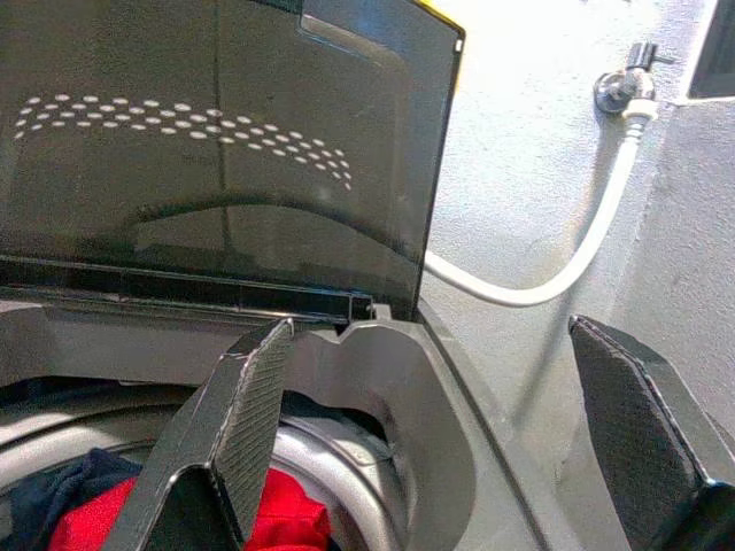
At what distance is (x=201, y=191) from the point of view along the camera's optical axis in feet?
1.275

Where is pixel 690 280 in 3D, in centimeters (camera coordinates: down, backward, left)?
(0.8, -57.9, -39.8)

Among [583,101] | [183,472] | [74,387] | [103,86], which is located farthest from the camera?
[583,101]

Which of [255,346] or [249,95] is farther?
[249,95]

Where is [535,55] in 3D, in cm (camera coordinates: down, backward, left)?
(-26.1, -55.4, -19.6)

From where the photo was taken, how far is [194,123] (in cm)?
37.1

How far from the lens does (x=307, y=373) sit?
16.15 inches

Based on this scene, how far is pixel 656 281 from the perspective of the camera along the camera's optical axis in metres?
0.628

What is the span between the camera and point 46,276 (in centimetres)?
37.2

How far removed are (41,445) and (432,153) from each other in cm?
41.9

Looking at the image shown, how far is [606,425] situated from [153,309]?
366 mm

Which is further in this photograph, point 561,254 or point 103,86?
point 561,254

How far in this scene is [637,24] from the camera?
22.43 inches

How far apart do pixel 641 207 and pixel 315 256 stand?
46.6 centimetres

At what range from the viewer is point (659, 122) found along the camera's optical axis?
0.603 m

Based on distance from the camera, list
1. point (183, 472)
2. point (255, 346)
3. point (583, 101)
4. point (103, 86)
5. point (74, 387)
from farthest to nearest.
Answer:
1. point (583, 101)
2. point (74, 387)
3. point (103, 86)
4. point (255, 346)
5. point (183, 472)

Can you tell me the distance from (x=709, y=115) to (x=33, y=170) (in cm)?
73.5

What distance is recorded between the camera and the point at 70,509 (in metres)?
0.396

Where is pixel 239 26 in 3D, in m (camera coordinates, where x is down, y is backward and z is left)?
(-0.190, -0.356, 0.101)

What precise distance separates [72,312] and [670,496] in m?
0.413

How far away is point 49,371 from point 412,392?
1.000ft

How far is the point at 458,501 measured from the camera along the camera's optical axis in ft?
0.873

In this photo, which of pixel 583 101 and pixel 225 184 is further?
pixel 583 101
